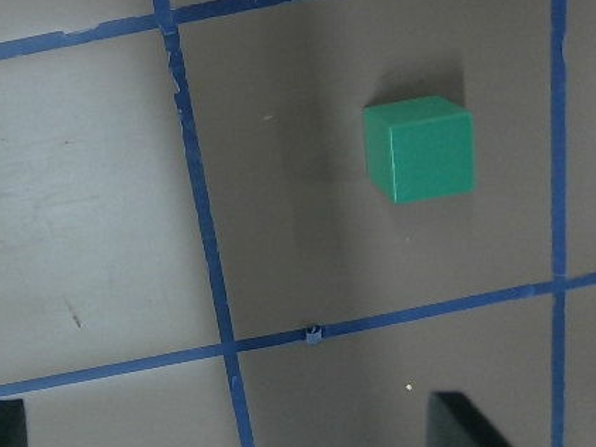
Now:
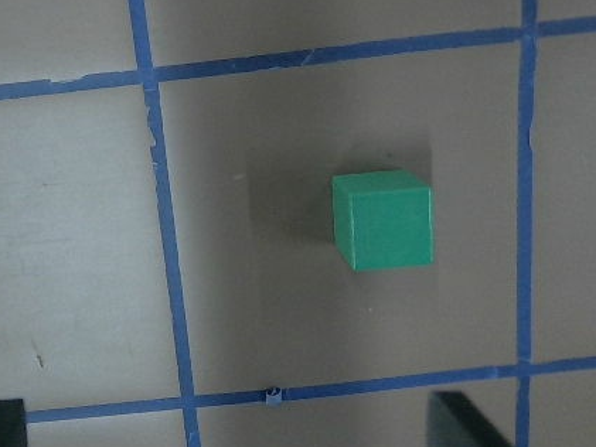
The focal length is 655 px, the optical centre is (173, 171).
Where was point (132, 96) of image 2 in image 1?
[151, 42]
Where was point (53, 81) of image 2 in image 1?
[66, 32]
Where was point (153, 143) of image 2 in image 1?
[177, 89]
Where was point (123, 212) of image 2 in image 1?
[151, 164]
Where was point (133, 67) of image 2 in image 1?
[150, 10]
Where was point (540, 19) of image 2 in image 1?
out of view
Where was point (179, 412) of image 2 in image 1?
[220, 358]
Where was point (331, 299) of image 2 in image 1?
[368, 233]
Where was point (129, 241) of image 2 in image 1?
[158, 193]
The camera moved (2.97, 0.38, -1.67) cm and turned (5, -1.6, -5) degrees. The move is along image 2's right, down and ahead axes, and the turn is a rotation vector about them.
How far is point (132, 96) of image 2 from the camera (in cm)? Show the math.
Same point in image 1: (151, 42)
Lens distortion: small
With the camera's turn undone = (151, 42) rotated by (-5, 1.6, 5) degrees = (178, 100)
Parallax in x = 178 - 132 = 46 px
Pixels from centre = 178 - 173 = 5 px
Depth = (focal length * move right - pixels from centre * move ahead) / parallax = (655 * 2.97 - 5 * (-1.67)) / 46 = (1945.35 - (-8.35)) / 46 = 1953.7 / 46 = 42.5 cm
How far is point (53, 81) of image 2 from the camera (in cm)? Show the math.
Same point in image 1: (66, 32)
Lens distortion: small
With the camera's turn undone = (66, 32) rotated by (-5, 1.6, 5) degrees = (96, 83)
Parallax in x = 96 - 53 = 43 px
Pixels from centre = 96 - 173 = -77 px
Depth = (focal length * move right - pixels from centre * move ahead) / parallax = (655 * 2.97 - (-77) * (-1.67)) / 43 = (1945.35 - 128.59) / 43 = 1816.76 / 43 = 42.3 cm
